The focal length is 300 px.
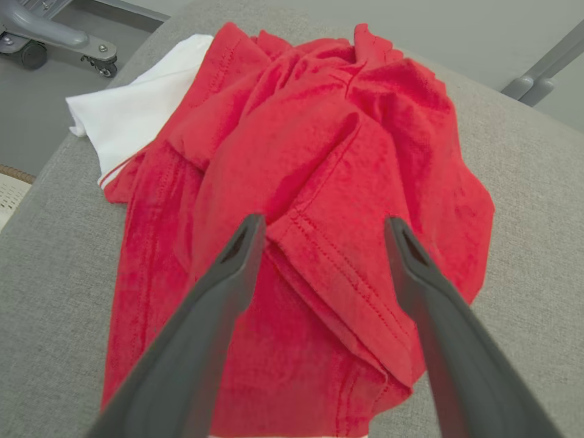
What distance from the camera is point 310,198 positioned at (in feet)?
0.388

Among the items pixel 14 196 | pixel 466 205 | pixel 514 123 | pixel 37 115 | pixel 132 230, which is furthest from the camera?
pixel 37 115

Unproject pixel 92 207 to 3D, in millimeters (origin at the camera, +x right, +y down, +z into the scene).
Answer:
(-130, -8, 198)

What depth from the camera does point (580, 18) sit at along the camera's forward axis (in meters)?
0.405

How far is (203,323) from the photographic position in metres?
0.067

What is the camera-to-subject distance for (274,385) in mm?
127

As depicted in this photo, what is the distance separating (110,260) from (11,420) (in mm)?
94

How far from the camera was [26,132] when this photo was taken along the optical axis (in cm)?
56.3

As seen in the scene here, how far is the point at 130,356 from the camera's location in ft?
0.526

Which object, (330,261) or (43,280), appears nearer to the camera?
(330,261)

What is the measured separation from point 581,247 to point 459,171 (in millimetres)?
188

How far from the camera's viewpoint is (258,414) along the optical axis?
0.410 ft

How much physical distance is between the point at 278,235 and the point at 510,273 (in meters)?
0.198

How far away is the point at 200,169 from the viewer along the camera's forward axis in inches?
6.29

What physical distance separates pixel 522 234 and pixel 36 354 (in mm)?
338

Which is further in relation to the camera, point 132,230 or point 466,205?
point 132,230

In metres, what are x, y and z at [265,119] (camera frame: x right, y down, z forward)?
(-0.012, -0.044, 0.131)

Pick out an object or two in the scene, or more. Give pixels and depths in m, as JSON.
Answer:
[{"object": "garment", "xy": [312, 183], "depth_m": 0.120}]
